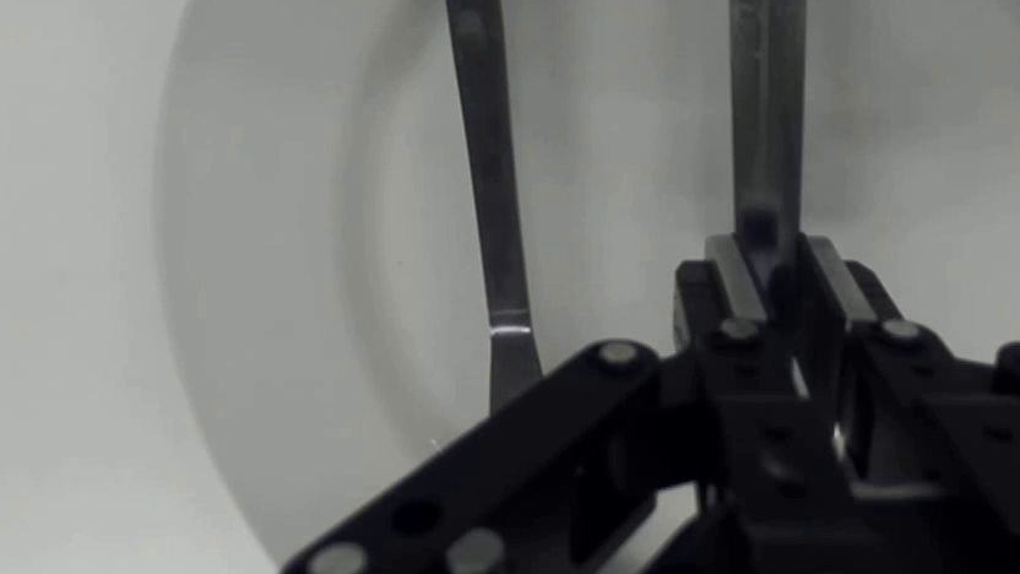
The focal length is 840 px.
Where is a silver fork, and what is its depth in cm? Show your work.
Position in the image: (769, 32)
Opposite edges: (730, 55), (804, 55)
Size in the image = 804 - 730 = 74 px
Physical size ≈ 1.5 cm
Depth = focal length × physical size / size in the image = 840 × 1.5 / 74 = 17.0 cm
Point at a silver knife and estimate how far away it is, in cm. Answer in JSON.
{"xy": [483, 95], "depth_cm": 17.8}
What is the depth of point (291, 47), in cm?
19.2
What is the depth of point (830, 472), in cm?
8.9
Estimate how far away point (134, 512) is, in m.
0.233
